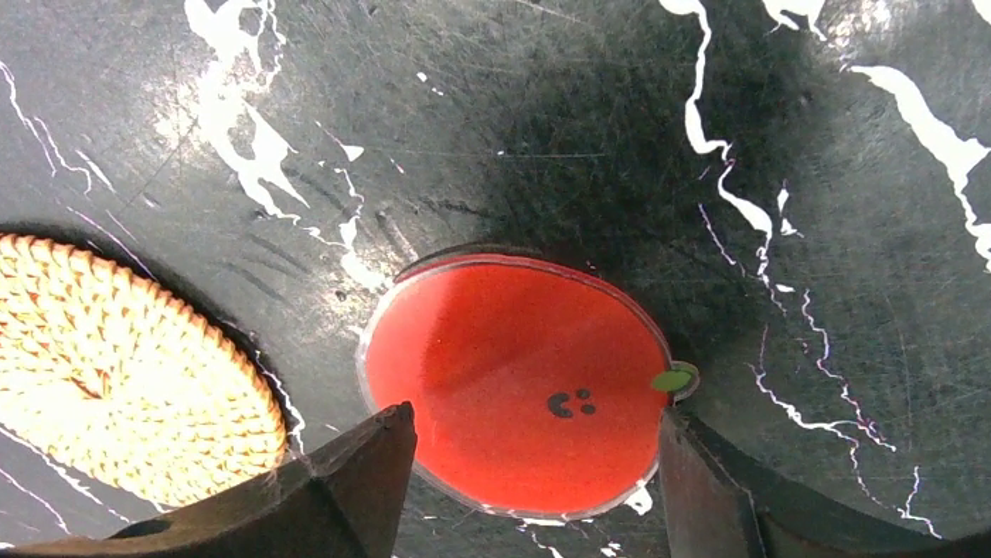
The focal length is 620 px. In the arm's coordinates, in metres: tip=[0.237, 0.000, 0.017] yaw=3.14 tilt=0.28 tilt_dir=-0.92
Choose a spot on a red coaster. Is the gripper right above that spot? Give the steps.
Red coaster: at (523, 354)
Spot straight below the gripper: (534, 407)
Error right in the picture: about -0.002 m
Error up in the picture: about 0.016 m
Picture right, in the arm's axes = (cos(yaw), sin(yaw)) = (cos(3.14), sin(3.14)) = (-1.000, 0.002)
Picture up, in the arm's axes = (-sin(yaw), cos(yaw)) = (-0.002, -1.000)
Move = error right * picture right + error up * picture up = -0.002 * (-1.000, 0.002) + 0.016 * (-0.002, -1.000) = (0.002, -0.016) m
Goal = tip + move = (0.237, 0.000) + (0.002, -0.016) = (0.239, -0.016) m
Length of the move = sqrt(0.002^2 + (-0.016)^2) = 0.016 m
Lined up (within 0.02 m)? 0.016 < 0.02, so yes
